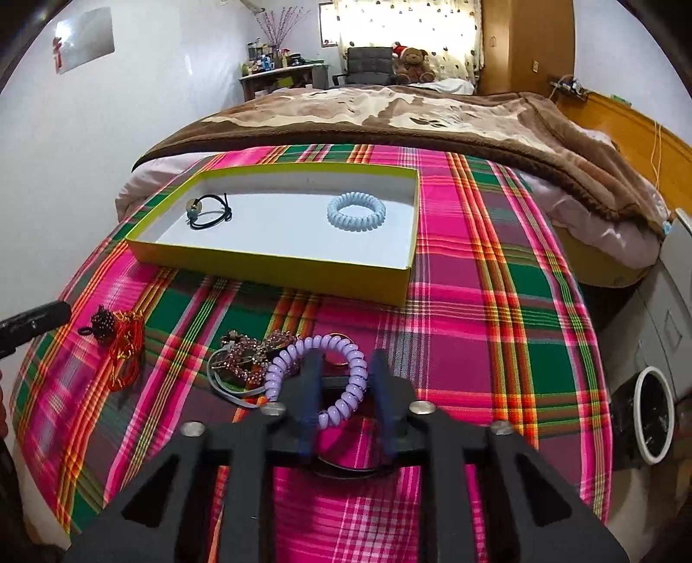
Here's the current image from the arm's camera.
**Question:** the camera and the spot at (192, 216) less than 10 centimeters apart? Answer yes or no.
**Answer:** No

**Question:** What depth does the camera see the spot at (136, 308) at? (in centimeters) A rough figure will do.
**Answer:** 18 centimeters

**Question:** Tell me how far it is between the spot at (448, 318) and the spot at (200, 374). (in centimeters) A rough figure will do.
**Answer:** 16 centimeters

